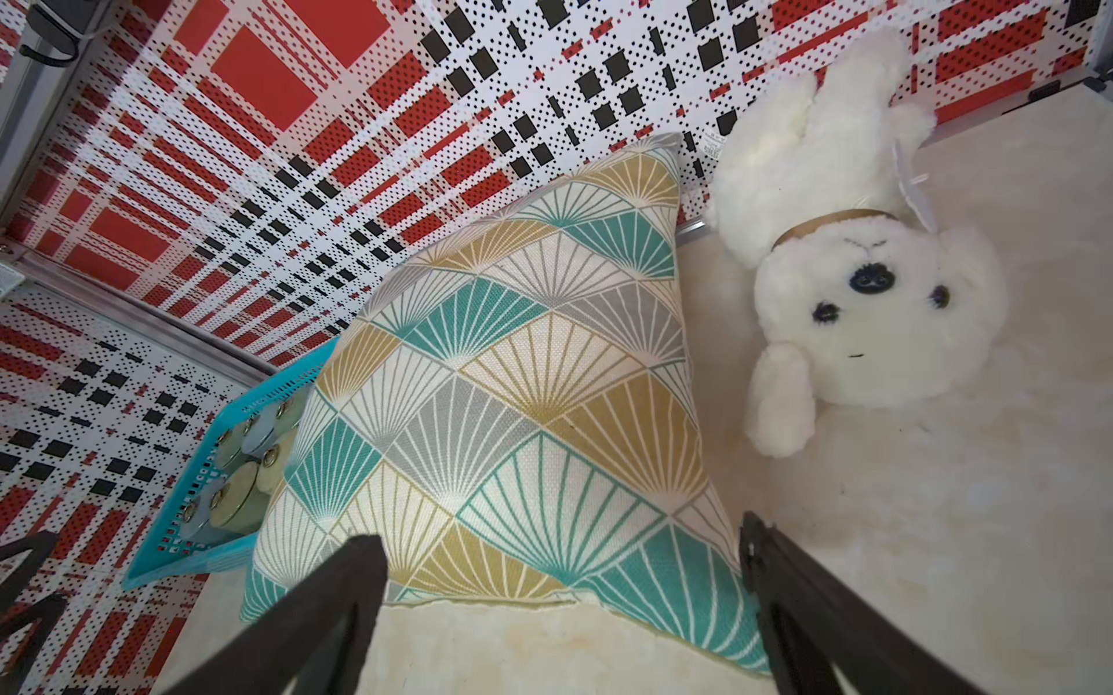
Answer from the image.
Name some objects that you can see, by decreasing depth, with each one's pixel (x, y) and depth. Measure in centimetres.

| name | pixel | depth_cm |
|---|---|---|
| blue plastic basket | [163, 553] | 54.3 |
| round beige container | [239, 507] | 49.5 |
| round beige container | [272, 464] | 48.1 |
| geometric patterned cushion | [510, 409] | 22.7 |
| white plush toy | [860, 299] | 22.3 |

